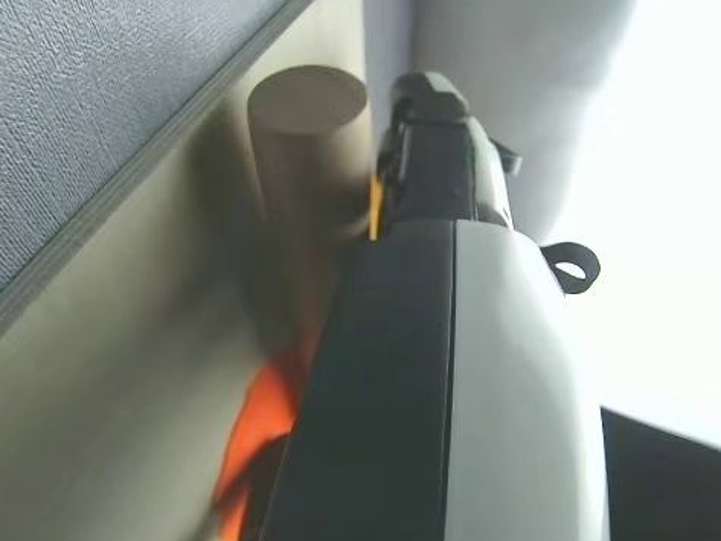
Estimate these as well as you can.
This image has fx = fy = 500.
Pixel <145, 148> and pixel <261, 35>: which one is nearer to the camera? pixel <145, 148>
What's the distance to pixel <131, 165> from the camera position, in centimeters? 9.5
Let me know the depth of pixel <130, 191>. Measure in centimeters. 9.2
